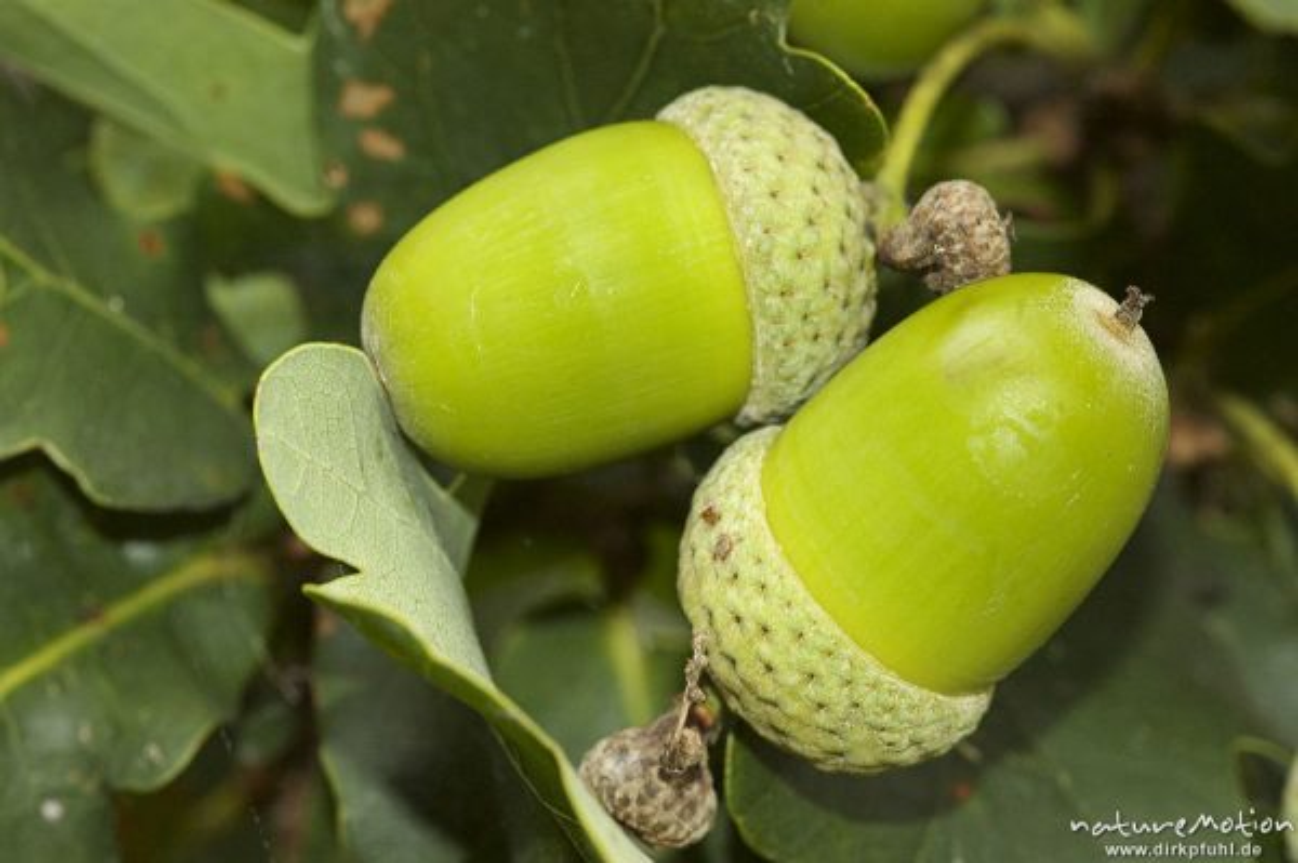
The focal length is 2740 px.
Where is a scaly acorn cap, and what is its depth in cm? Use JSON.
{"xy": [799, 639], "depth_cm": 14.1}
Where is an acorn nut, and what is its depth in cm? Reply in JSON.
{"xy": [626, 290], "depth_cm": 14.3}
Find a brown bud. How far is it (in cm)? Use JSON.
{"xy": [654, 781], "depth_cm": 14.3}
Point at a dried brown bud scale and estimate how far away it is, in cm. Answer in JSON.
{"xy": [950, 236], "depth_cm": 14.5}
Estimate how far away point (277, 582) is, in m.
0.182
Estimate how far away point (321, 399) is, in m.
0.139
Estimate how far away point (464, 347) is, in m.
0.142
